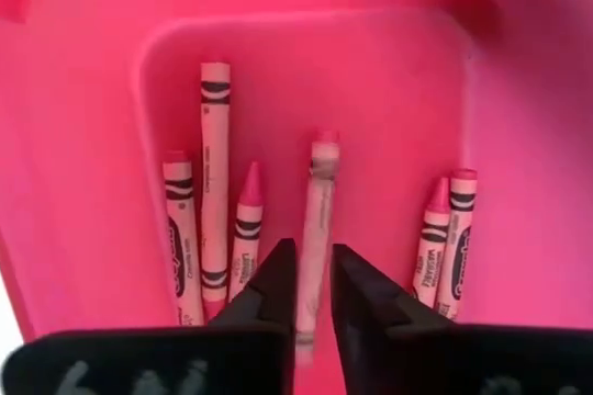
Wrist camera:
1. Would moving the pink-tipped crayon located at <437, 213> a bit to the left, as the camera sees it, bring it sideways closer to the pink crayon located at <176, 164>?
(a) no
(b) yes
(b)
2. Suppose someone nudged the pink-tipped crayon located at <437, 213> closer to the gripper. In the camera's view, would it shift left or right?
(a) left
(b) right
(a)
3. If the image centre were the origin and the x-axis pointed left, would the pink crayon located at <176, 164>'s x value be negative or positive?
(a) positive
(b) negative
(a)
